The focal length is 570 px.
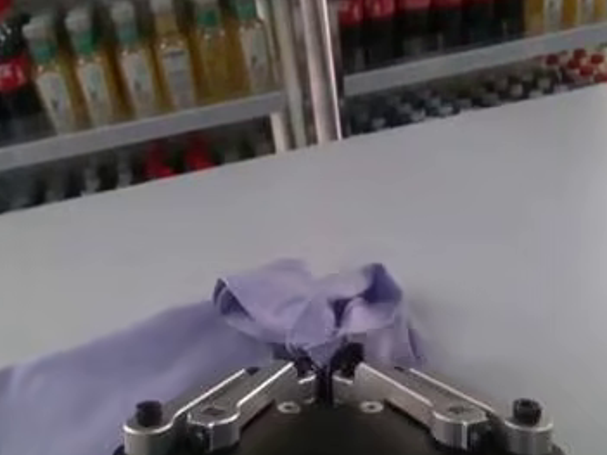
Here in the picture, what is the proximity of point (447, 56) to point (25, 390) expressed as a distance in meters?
1.018

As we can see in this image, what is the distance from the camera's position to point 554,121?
0.560 meters

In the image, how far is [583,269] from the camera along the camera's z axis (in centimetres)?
34.8

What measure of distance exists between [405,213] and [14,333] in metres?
0.282

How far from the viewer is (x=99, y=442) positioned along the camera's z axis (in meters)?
0.266

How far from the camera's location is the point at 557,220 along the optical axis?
0.401 metres

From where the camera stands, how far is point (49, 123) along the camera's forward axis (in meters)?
1.009

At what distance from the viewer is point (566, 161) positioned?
0.481m

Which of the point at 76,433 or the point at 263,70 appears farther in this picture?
the point at 263,70

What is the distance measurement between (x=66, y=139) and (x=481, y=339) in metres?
0.887

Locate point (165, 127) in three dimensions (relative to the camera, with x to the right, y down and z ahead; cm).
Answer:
(-25.5, -18.4, 103.3)

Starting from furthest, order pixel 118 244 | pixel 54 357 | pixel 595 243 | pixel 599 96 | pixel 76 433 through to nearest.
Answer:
pixel 599 96, pixel 118 244, pixel 595 243, pixel 54 357, pixel 76 433

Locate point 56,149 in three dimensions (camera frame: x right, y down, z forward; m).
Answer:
(-0.444, -0.139, 0.999)

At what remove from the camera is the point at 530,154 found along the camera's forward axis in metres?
0.504

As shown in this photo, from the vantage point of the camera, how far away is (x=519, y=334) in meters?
0.302

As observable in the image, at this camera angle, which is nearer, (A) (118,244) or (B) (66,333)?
(B) (66,333)

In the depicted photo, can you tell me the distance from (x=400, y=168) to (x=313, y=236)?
133 mm

